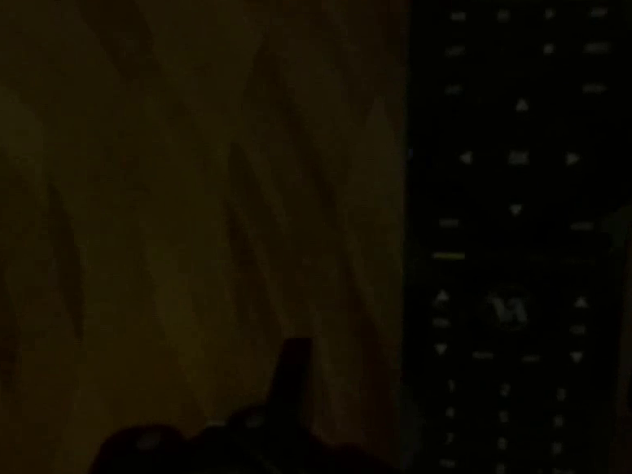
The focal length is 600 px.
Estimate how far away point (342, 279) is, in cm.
18.7
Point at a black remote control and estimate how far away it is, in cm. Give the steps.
Position in the image: (528, 52)
Endpoints: (406, 234), (627, 242)
Span in the image = sqrt((627 - 406)**2 + (242 - 234)**2) = 221 px
Actual span ~ 5.4 cm
Distance = focal length * actual span / span in the image = 600 * 5.4 / 221 = 14.7 cm
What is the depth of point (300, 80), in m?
0.160
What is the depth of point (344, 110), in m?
0.168
